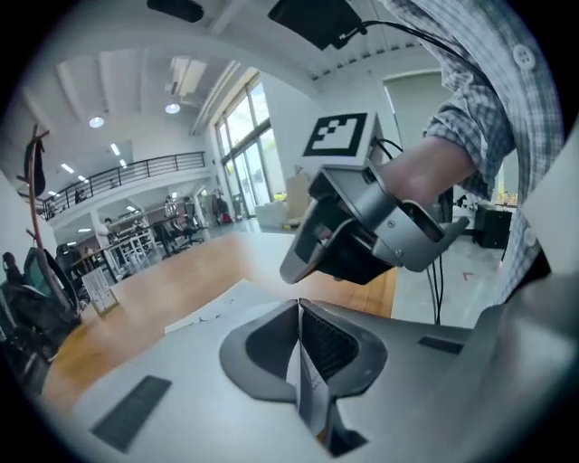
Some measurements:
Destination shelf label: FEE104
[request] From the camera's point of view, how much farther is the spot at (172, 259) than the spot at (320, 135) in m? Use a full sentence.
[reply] Along the optical axis, the spot at (172, 259) lies beyond the spot at (320, 135) by 0.48 m.
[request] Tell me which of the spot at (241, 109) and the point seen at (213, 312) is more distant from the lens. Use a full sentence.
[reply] Of the two, the spot at (241, 109) and the point seen at (213, 312), the farther is the spot at (241, 109).
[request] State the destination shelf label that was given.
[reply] The destination shelf label is FEE104.
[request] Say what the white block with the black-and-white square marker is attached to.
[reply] The marker block is on top of the grey hand-held gripper device.
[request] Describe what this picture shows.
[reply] A fisheye view shows a person in a checked shirt using a grey gripper device with a marker block over a wooden table, in a bright, open room with a railed upper level.
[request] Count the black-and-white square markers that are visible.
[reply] There is one black-and-white square marker.
